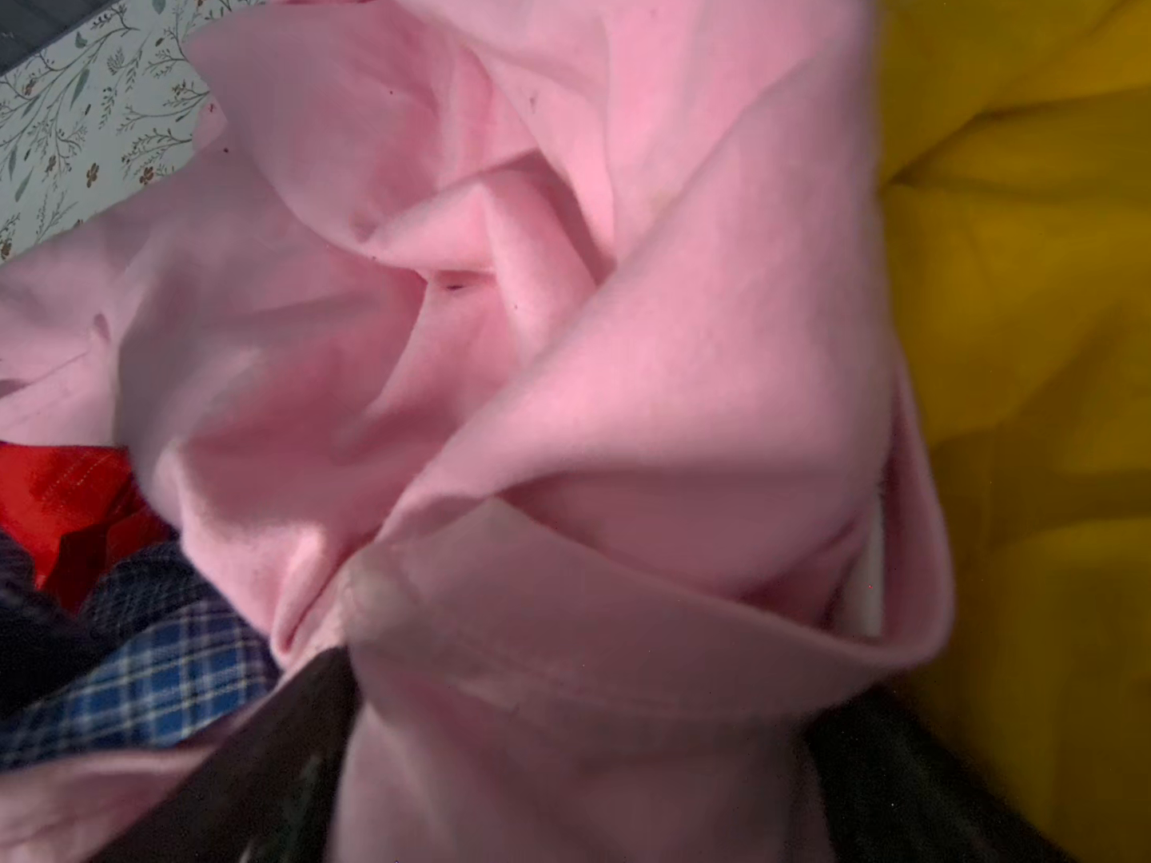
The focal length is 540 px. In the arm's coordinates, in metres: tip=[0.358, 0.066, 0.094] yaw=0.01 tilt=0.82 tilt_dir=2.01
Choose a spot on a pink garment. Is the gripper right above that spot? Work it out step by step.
Pink garment: pixel (479, 348)
Where the gripper would land: (580, 677)
Error right in the picture ≈ -0.037 m
Error up in the picture ≈ 0.066 m
Picture right, in the arm's axes = (cos(yaw), sin(yaw)) = (cos(0.01), sin(0.01)) = (1.000, 0.010)
Picture up, in the arm's axes = (-sin(yaw), cos(yaw)) = (-0.010, 1.000)
Move = error right · picture right + error up · picture up = -0.037 · (1.000, 0.010) + 0.066 · (-0.010, 1.000) = (-0.038, 0.066) m
Target = tip + move = (0.358, 0.066) + (-0.038, 0.066) = (0.320, 0.132) m
Length of the move = √((-0.038)² + 0.066²) = 0.076 m
Lined up (within 0.02 m)? 0.076 ≥ 0.02, so no
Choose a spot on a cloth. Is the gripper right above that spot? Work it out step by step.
Cloth: pixel (1130, 61)
Where the gripper would land: (580, 677)
Error right in the picture ≈ 0.099 m
Error up in the picture ≈ 0.096 m
Picture right, in the arm's axes = (cos(yaw), sin(yaw)) = (cos(0.01), sin(0.01)) = (1.000, 0.010)
Picture up, in the arm's axes = (-sin(yaw), cos(yaw)) = (-0.010, 1.000)
Move = error right · picture right + error up · picture up = 0.099 · (1.000, 0.010) + 0.096 · (-0.010, 1.000) = (0.098, 0.097) m
Target = tip + move = (0.358, 0.066) + (0.098, 0.097) = (0.456, 0.163) m
Length of the move = √(0.098² + 0.097²) = 0.138 m
Lined up (within 0.02 m)? 0.138 ≥ 0.02, so no
